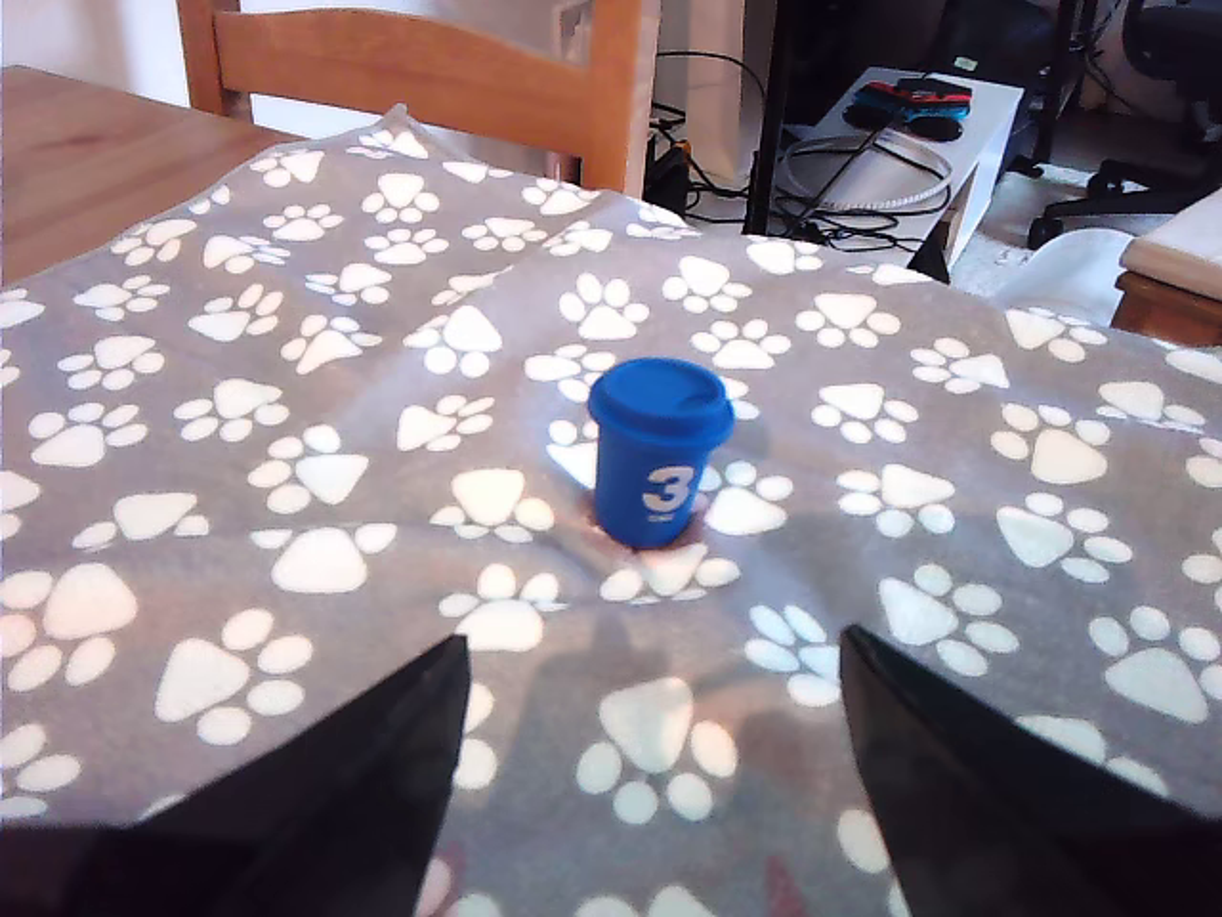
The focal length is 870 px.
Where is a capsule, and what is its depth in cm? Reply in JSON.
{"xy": [659, 457], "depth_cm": 20.2}
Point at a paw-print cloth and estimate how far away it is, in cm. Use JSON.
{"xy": [289, 461], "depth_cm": 24.9}
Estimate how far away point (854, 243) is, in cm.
106.8
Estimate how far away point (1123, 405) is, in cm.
27.5
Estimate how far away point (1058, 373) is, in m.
0.287
